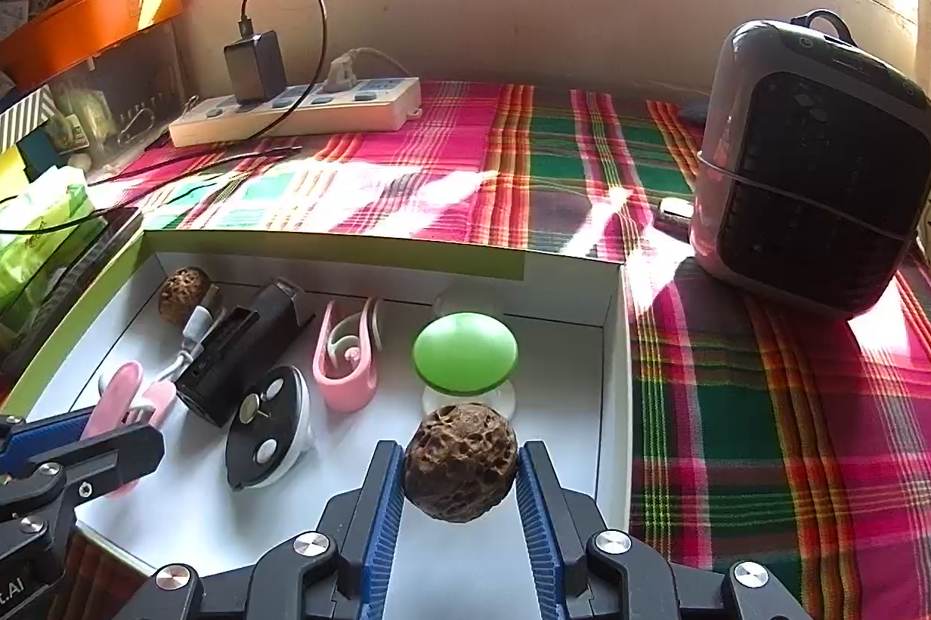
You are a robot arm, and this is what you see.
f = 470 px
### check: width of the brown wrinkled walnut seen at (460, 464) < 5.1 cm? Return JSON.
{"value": true}

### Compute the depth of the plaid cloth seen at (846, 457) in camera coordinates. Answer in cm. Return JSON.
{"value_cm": 13.9}

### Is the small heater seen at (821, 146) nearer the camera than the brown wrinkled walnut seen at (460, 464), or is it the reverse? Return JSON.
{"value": "brown wrinkled walnut"}

